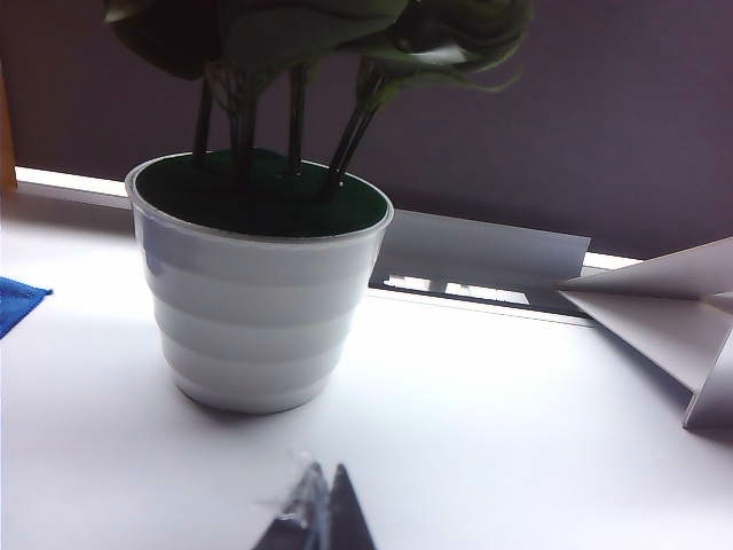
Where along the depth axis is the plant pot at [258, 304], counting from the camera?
11.3 inches
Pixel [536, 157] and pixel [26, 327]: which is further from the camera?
pixel [536, 157]
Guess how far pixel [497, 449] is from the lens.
13.5 inches
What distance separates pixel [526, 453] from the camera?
13.6 inches
